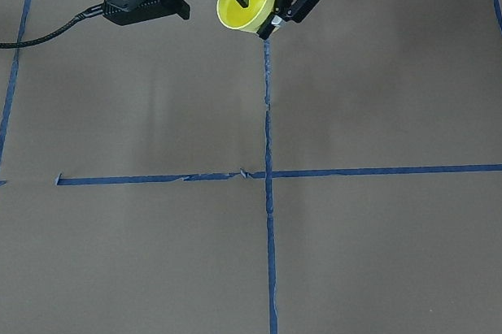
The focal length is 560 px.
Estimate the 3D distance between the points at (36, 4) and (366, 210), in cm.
63.5
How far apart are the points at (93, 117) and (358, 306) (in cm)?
48.1
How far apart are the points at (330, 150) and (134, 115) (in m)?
0.308
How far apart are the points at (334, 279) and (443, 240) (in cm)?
16.7
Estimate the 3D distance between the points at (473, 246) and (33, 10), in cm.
78.7
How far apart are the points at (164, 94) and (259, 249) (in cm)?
28.4
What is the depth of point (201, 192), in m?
0.819
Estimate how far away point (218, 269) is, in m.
0.779
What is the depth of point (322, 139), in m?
0.860
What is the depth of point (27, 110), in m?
0.856
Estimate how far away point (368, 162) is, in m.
0.848
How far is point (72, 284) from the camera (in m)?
0.759
